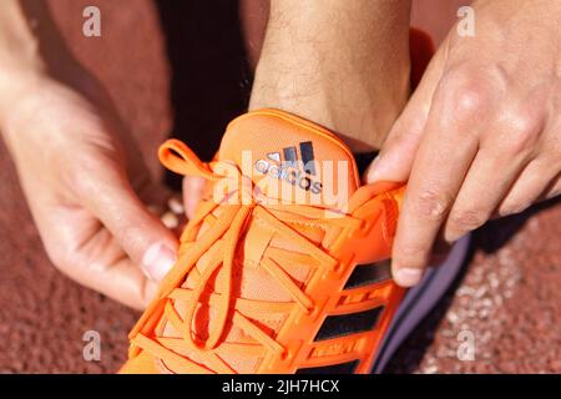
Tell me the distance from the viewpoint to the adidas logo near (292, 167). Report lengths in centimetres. 65.9
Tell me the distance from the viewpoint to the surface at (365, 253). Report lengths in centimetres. 68.3
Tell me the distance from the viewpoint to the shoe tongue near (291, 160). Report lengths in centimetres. 65.9
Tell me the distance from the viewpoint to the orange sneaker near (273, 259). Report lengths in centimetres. 66.9
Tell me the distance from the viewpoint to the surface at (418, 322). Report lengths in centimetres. 78.1
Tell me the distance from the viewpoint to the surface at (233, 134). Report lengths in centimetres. 67.3
